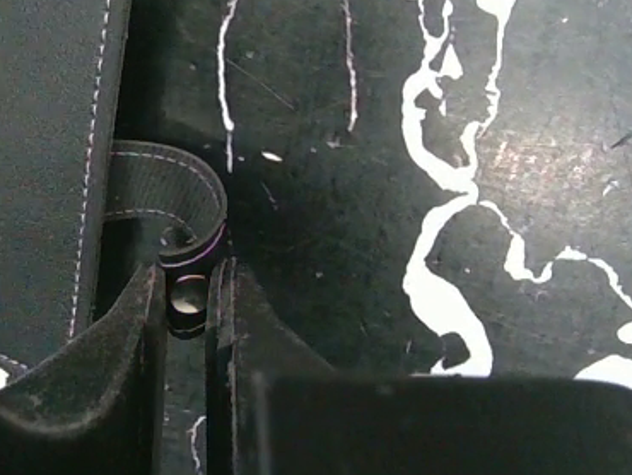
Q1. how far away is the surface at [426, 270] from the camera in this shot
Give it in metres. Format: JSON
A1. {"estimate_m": 0.162}

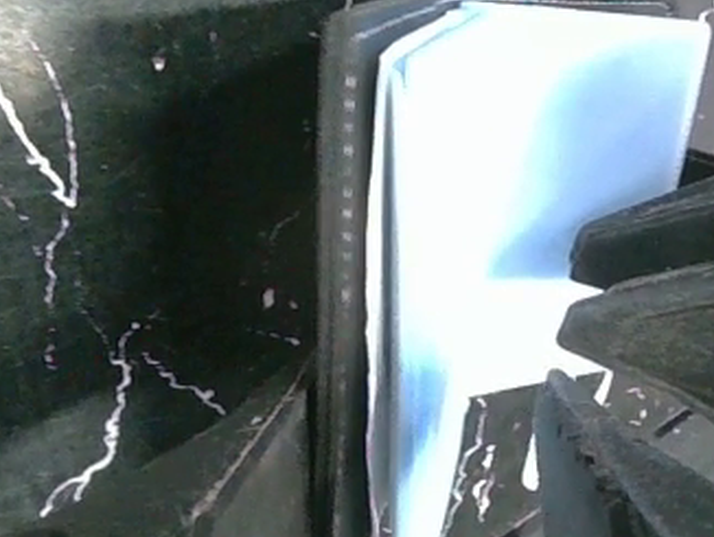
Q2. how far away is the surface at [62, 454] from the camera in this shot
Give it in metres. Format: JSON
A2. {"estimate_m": 0.158}

